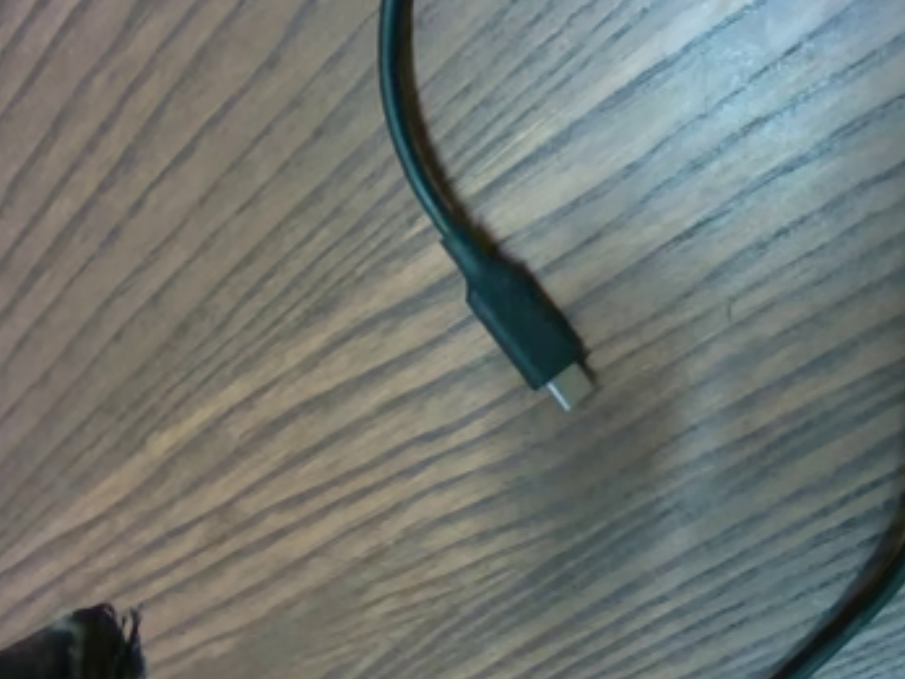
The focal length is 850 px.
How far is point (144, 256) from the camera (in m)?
0.197
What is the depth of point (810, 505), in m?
0.160
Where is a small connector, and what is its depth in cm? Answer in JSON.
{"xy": [516, 313], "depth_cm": 16.6}
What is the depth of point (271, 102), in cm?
17.6
